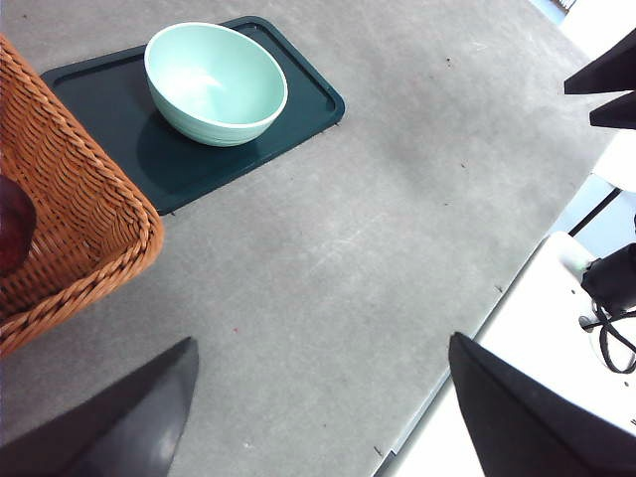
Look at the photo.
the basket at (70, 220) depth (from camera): 33 centimeters
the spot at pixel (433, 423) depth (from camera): 37 centimeters
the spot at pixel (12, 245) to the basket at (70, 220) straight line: 7 centimeters
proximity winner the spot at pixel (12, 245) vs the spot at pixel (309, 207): the spot at pixel (12, 245)
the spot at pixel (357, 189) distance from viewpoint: 47 centimeters
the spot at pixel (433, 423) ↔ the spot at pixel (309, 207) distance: 22 centimeters
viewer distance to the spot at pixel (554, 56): 80 centimeters
